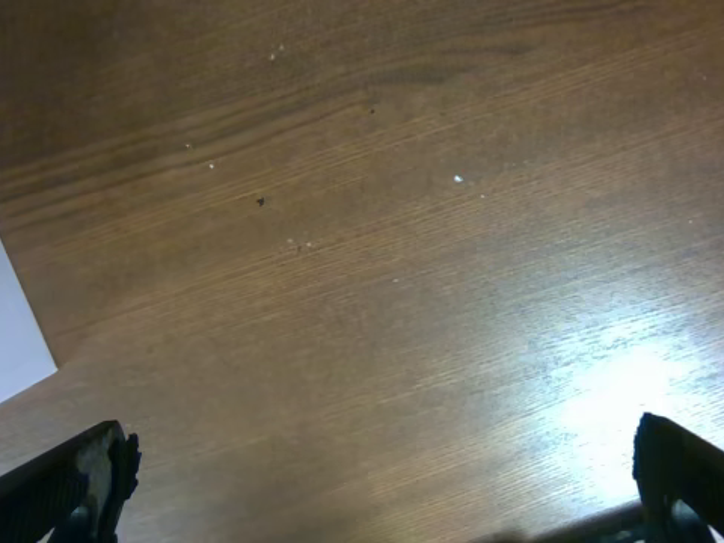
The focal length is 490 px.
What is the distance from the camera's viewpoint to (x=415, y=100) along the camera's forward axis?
0.974ft

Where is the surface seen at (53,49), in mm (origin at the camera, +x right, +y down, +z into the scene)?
(-183, -132, 288)

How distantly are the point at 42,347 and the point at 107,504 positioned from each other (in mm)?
269

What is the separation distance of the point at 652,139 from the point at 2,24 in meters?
0.40

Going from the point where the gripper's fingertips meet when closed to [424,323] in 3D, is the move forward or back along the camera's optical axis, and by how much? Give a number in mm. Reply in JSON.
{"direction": "forward", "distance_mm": 220}

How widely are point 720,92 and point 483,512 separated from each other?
1.023 ft

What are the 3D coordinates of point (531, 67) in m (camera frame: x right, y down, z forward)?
(0.104, -0.125, 0.296)

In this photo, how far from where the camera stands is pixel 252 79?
0.29m

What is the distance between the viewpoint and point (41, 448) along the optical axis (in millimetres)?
319

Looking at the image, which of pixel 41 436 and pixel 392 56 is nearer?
pixel 392 56

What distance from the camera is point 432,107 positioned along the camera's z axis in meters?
0.30

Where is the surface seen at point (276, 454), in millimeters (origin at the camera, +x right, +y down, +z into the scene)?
(-56, 121, 324)

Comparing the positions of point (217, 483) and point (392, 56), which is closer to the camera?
point (392, 56)

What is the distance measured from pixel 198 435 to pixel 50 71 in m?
0.24

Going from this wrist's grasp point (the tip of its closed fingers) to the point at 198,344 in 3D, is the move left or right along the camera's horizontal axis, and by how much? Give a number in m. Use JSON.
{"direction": "left", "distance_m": 0.105}

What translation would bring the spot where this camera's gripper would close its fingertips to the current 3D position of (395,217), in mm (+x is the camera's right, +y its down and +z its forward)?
(21, -68, 211)

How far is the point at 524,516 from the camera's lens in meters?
0.34

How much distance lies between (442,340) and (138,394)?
0.20 metres

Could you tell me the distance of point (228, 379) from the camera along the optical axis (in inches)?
12.45

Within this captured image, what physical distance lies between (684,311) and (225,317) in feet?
0.98

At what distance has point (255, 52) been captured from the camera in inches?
11.45

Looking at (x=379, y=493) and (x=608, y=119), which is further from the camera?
(x=379, y=493)

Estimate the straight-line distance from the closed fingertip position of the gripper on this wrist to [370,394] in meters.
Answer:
0.23

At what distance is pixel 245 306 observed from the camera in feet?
1.02

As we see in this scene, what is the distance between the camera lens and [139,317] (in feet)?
1.01
